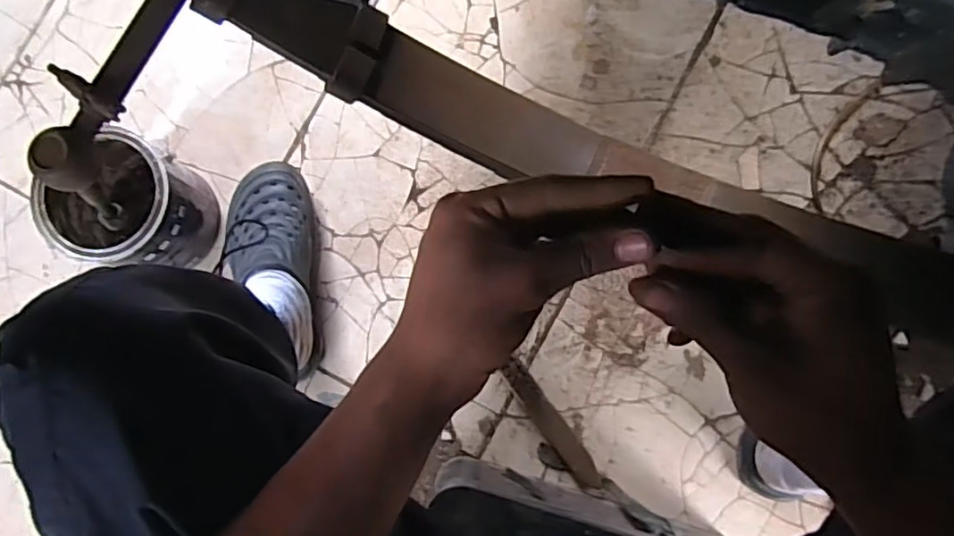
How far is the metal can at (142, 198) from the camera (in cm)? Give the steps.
Edges: (29, 198), (217, 199)
Physical size ≈ 22.7 cm
Apparent size = √((217 - 29)² + (199 - 198)²) = 188 px
Focal length ≈ 640 px
Distance = focal length · physical size / apparent size = 640 · 22.7 / 188 = 77.3 cm
